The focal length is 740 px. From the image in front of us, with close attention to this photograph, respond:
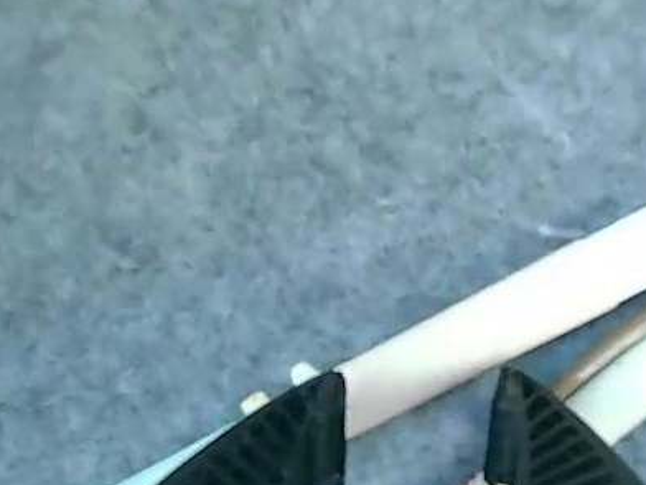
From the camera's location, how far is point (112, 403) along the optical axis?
5.97 inches

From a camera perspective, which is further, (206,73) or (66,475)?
(66,475)

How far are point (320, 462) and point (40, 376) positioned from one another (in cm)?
6.9

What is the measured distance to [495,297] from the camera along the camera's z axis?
4.64 inches

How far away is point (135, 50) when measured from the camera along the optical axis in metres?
0.131

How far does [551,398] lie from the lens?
11.1 cm

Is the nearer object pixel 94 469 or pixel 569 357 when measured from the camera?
pixel 569 357

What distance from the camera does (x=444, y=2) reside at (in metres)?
0.116

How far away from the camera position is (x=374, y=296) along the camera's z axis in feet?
0.431

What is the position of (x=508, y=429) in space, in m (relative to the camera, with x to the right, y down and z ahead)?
(0.027, 0.027, 0.105)

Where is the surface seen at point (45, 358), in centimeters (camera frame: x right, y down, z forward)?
(-5.4, 2.3, 15.3)

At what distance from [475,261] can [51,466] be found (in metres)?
0.099

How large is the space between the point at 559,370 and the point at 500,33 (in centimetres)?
5.8

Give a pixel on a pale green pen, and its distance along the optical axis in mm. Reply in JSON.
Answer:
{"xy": [577, 282], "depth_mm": 112}

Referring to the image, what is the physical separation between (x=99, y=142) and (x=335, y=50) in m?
0.046

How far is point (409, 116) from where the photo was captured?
0.398ft

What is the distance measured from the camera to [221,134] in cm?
13.1

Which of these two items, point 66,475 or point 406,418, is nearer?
point 406,418
